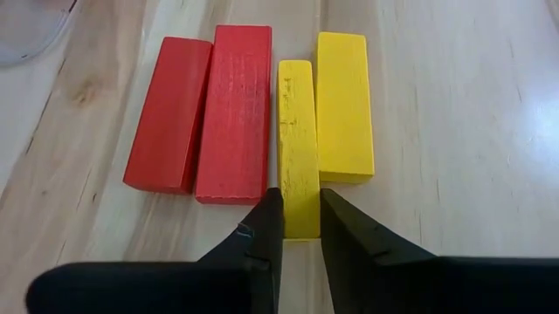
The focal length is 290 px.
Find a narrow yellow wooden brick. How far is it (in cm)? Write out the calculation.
Position in the image: (298, 143)
Edge pixels: (278, 150), (317, 150)
Size in pixels = 317 - 278 = 39 px
True size ≈ 1.5 cm
Depth = focal length × true size / size in pixels = 290 × 1.5 / 39 = 11.2 cm
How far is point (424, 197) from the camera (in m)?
0.131
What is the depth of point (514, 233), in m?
0.127
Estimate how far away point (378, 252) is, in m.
0.062
